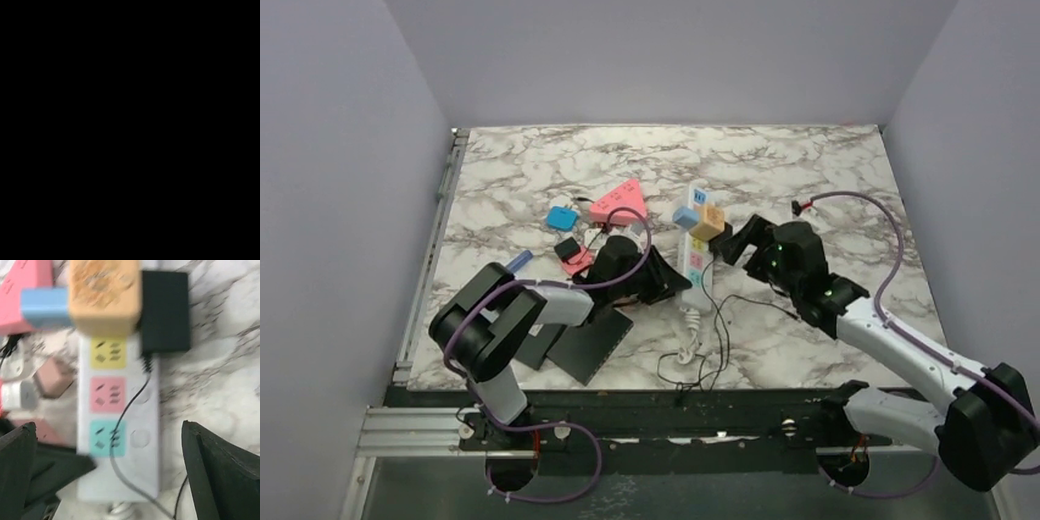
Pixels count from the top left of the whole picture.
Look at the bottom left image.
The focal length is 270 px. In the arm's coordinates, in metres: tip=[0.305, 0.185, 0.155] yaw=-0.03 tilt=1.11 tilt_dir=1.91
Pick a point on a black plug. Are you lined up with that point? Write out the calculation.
Black plug: pixel (164, 311)
Spot straight below the gripper: (201, 426)
Gap right in the image ≈ -0.003 m
Gap up in the image ≈ 0.094 m
Image right, in the arm's axes = (cos(yaw), sin(yaw)) = (cos(-0.03), sin(-0.03)) = (1.000, -0.030)
Image up, in the arm's axes = (-sin(yaw), cos(yaw)) = (0.030, 1.000)
Move = gap right × image right + gap up × image up = -0.003 × (1.000, -0.030) + 0.094 × (0.030, 1.000) = (0.000, 0.094) m
Goal = tip + move = (0.305, 0.185) + (0.000, 0.094) = (0.305, 0.279) m
Distance to move = √(0.000² + 0.094²) = 0.094 m
Lined up (within 0.02 m)? 0.094 ≥ 0.02, so no
